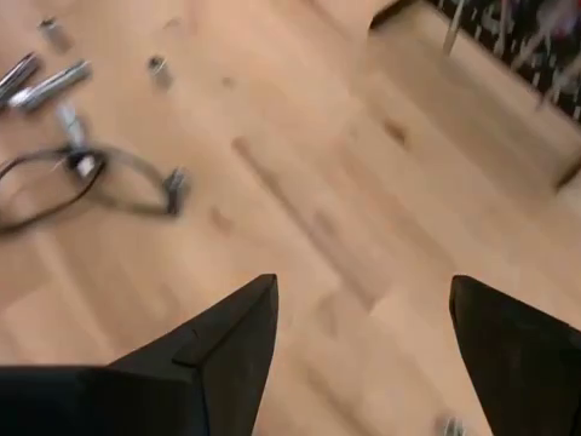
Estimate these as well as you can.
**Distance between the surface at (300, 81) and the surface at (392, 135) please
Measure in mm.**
They're about 107 mm apart.

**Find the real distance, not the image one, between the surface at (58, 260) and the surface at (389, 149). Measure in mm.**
I'd say 300 mm.

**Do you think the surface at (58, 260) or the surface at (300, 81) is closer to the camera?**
I'd say the surface at (58, 260).

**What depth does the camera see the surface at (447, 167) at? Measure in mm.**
About 364 mm from the camera.

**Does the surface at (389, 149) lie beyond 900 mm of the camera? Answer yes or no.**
No

